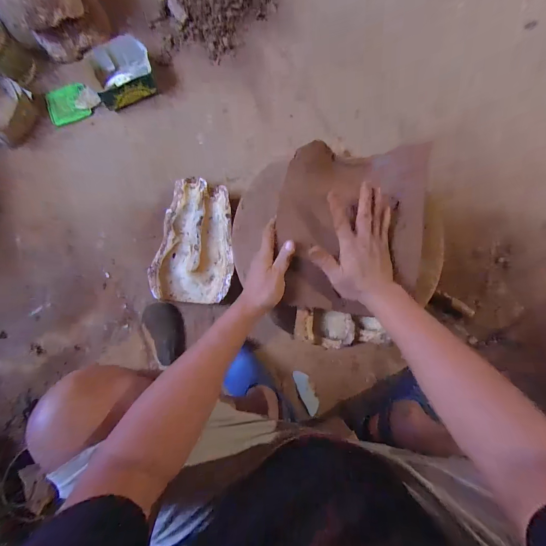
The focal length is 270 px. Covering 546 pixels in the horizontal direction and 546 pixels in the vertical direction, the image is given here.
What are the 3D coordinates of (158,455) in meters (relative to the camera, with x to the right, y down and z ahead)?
(-0.126, 0.201, 0.301)

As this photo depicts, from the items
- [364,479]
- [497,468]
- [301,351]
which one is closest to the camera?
[497,468]

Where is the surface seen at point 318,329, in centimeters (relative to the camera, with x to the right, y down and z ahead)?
(8.3, 10.2, 49.3)

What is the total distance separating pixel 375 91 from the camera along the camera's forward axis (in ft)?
2.85

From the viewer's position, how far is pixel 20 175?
2.977 ft

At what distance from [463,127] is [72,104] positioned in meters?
1.28

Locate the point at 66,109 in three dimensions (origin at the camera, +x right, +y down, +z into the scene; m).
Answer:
(-0.675, -0.534, 0.890)

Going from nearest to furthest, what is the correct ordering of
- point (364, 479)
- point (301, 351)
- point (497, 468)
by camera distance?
point (497, 468), point (364, 479), point (301, 351)

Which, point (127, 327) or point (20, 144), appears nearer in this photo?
point (127, 327)

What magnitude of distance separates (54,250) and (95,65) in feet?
2.03

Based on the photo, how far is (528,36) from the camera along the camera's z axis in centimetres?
89.8

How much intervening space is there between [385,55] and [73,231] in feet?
3.66

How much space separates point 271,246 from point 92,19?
105.5 cm

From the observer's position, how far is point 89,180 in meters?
0.89

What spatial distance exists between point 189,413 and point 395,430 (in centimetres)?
50.5

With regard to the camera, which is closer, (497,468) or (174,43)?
(497,468)

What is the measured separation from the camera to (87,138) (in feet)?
2.95

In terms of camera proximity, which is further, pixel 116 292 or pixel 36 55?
pixel 36 55

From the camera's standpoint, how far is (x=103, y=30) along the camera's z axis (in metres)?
0.92

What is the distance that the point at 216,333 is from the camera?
38.1 centimetres

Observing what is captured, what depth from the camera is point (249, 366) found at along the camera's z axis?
709 millimetres

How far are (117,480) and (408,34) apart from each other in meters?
1.25

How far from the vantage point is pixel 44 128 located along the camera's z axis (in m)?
0.90
